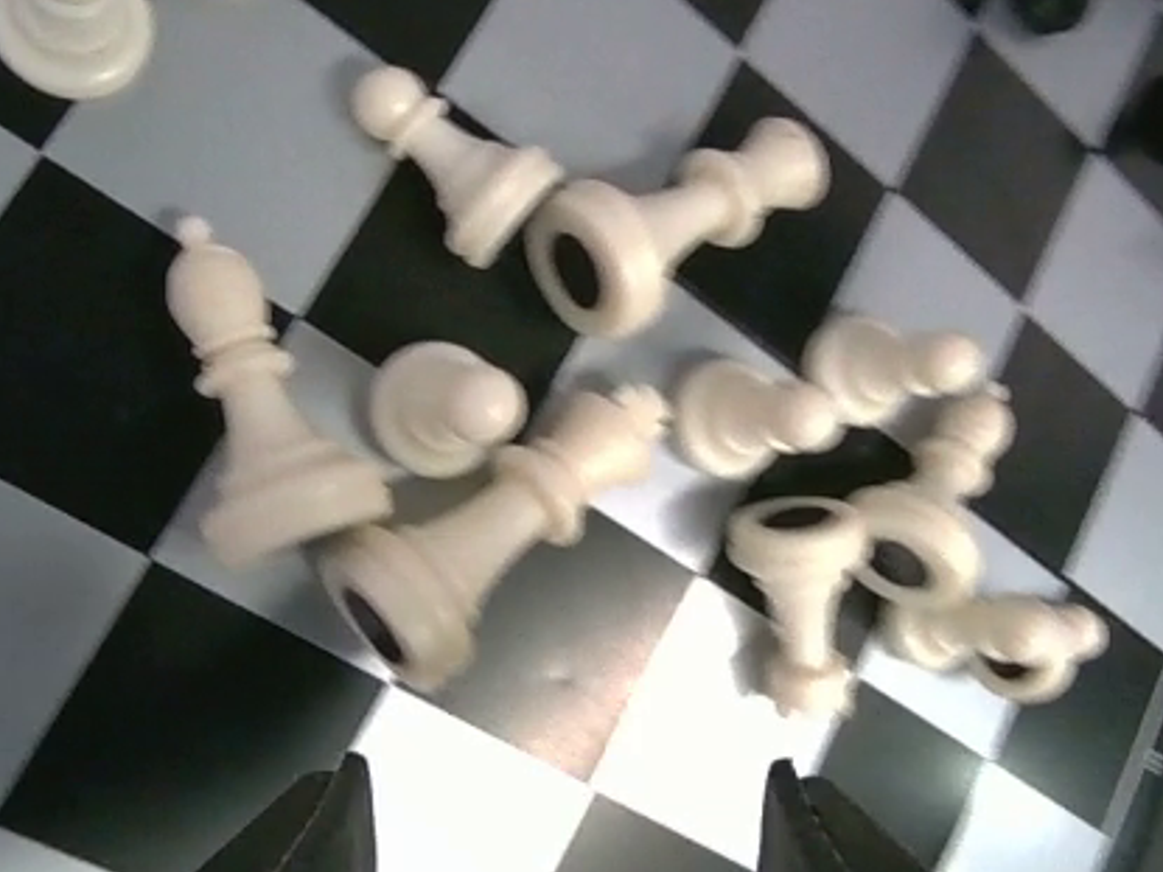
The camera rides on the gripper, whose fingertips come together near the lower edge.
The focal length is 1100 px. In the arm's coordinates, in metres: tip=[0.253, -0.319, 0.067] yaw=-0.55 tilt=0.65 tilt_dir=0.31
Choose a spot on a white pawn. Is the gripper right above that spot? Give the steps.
White pawn: pixel (65, 12)
Spot straight below the gripper: (424, 735)
Gap right in the image ≈ -0.041 m
Gap up in the image ≈ 0.076 m
Image right, in the arm's axes = (cos(yaw), sin(yaw)) = (cos(-0.55), sin(-0.55)) = (0.853, -0.523)
Image up, in the arm's axes = (-sin(yaw), cos(yaw)) = (0.523, 0.853)
Move = gap right · image right + gap up · image up = -0.041 · (0.853, -0.523) + 0.076 · (0.523, 0.853) = (0.005, 0.086) m
Target = tip + move = (0.253, -0.319) + (0.005, 0.086) = (0.258, -0.233) m
Distance to move = √(0.005² + 0.086²) = 0.086 m
Lined up (within 0.02 m)? 0.086 ≥ 0.02, so no
